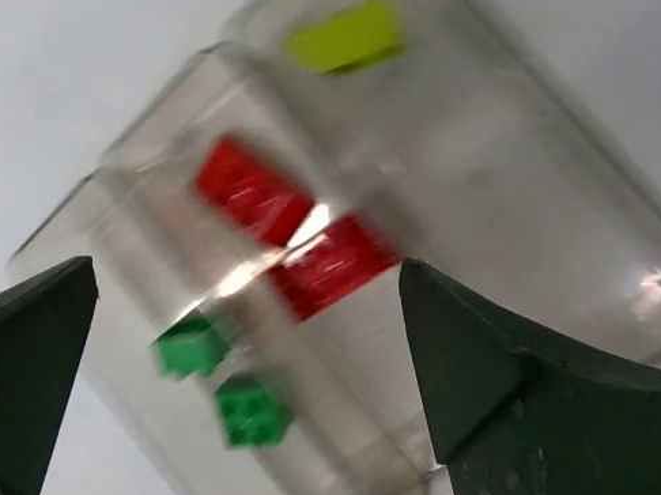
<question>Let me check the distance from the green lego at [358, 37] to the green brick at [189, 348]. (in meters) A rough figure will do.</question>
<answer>approx. 0.17 meters</answer>
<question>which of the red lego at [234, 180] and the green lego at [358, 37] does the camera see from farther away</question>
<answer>the red lego</answer>
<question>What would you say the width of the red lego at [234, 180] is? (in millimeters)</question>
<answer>approx. 31 millimeters</answer>
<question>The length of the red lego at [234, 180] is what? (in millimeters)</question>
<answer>approx. 57 millimeters</answer>
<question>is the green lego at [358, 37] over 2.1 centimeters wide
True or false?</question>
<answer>true</answer>
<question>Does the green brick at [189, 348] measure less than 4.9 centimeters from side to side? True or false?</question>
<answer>true</answer>
